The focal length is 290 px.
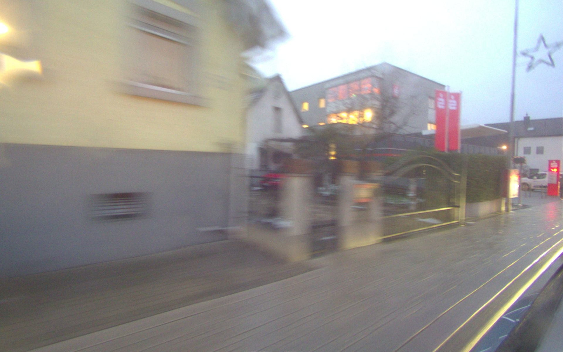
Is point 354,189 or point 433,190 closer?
point 354,189

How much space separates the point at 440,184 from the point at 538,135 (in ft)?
133

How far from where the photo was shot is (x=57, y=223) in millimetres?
3638

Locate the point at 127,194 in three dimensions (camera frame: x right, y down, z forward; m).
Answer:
(-2.23, 0.31, 4.31)

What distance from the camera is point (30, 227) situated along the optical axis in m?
3.47

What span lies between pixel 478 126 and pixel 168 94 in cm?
2491

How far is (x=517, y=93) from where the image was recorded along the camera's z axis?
37.3 ft

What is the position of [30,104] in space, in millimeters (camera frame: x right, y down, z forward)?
(-2972, -787, 3498)

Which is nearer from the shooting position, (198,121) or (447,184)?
(198,121)

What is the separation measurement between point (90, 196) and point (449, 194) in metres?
9.07

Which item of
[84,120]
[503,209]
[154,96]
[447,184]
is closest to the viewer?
[84,120]

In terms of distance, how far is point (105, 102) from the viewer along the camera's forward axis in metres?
4.03

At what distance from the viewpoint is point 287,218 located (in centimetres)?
766

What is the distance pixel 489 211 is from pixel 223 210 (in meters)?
10.0

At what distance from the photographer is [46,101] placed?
3.60m

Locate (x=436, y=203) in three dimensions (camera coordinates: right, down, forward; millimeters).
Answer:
(4866, 919, 8926)

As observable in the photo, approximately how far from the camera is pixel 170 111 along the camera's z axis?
184 inches

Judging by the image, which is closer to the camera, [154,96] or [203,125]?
[154,96]

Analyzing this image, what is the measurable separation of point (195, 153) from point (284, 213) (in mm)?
4481

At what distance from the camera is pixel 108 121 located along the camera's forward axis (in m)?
4.08

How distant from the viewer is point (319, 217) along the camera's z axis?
8.67 m

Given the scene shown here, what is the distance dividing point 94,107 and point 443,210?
29.9 ft

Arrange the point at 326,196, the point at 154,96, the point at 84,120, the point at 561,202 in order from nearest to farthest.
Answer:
the point at 84,120, the point at 154,96, the point at 326,196, the point at 561,202
